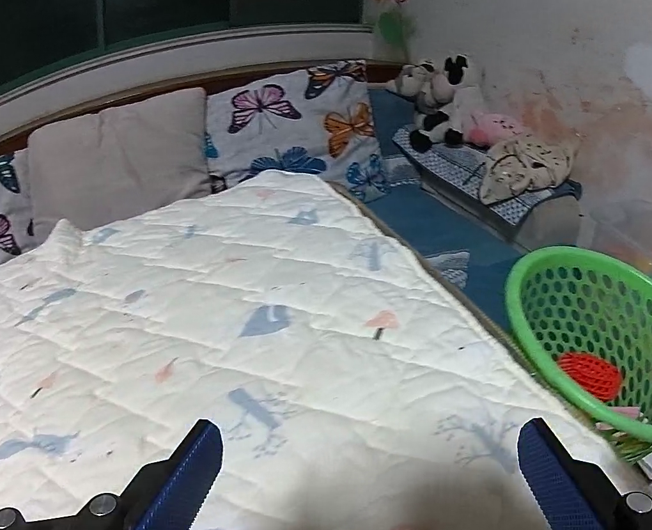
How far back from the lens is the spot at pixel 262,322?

13.0 inches

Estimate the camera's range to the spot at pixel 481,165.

43.2 inches

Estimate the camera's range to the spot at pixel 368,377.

10.7 inches

